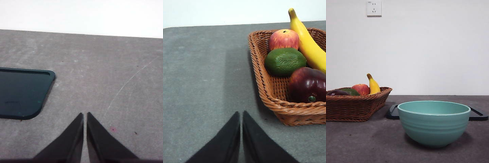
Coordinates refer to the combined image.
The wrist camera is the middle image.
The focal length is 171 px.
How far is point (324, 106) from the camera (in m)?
0.21
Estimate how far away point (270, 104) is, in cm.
21.5
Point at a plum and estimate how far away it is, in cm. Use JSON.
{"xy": [310, 84], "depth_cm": 25.4}
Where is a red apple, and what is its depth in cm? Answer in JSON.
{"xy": [284, 40], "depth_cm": 36.9}
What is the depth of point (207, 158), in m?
0.07
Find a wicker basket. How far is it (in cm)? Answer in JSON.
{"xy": [295, 110], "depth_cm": 20.8}
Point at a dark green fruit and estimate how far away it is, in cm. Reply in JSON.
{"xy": [284, 61], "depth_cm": 32.7}
